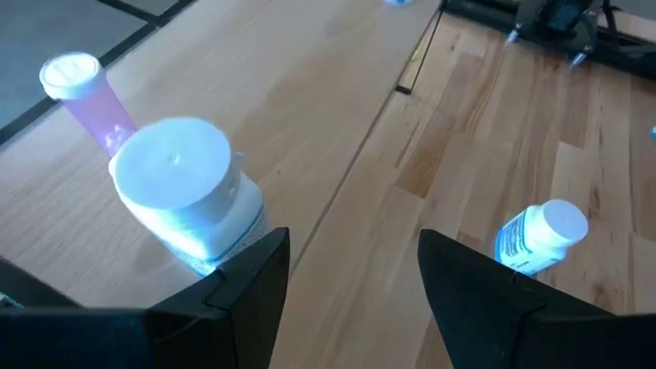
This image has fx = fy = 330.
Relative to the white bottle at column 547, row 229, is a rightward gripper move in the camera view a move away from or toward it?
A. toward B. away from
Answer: A
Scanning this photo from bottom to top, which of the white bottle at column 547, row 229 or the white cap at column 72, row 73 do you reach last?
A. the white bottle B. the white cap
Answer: B
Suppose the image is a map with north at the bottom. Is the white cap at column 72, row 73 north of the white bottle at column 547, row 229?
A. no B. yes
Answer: A
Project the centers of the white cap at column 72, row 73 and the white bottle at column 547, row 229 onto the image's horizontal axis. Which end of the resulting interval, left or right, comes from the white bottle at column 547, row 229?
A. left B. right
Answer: B
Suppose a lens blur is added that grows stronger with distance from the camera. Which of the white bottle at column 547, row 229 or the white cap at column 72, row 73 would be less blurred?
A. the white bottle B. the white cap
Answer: B
